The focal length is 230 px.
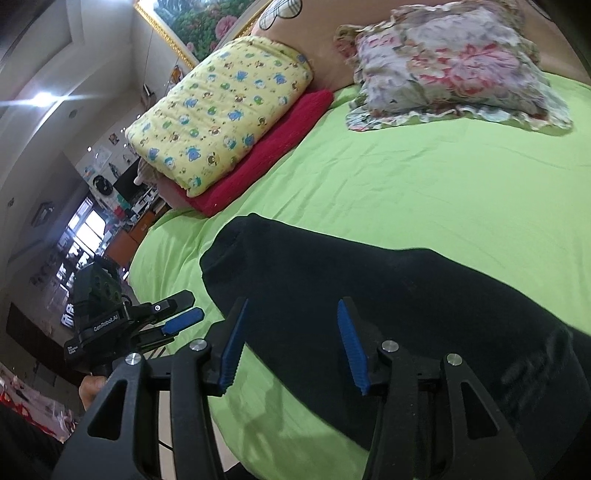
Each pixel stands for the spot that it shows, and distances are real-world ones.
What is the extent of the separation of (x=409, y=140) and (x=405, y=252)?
21.4 centimetres

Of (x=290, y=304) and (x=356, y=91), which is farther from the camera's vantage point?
(x=356, y=91)

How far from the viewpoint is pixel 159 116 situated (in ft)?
1.451

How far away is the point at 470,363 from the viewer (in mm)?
100

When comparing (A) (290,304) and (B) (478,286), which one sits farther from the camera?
(A) (290,304)

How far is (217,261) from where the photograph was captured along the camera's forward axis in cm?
29.1

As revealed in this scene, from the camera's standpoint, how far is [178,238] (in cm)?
46.2

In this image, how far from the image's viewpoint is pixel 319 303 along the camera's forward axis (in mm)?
200

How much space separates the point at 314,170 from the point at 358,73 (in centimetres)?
29.9

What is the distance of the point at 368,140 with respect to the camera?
1.160ft

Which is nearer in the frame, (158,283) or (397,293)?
(397,293)

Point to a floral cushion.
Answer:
(454, 67)

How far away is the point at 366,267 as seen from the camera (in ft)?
0.634

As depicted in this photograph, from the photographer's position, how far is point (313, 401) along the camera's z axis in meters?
0.150

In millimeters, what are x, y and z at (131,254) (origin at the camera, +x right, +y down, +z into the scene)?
(-1757, 111, 2012)

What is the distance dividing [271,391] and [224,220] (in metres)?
0.360

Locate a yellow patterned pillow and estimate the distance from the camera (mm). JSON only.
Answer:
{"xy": [222, 122], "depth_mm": 458}

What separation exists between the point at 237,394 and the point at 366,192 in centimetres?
28.4

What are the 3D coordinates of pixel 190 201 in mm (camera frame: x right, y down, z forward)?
(-273, -112, 552)
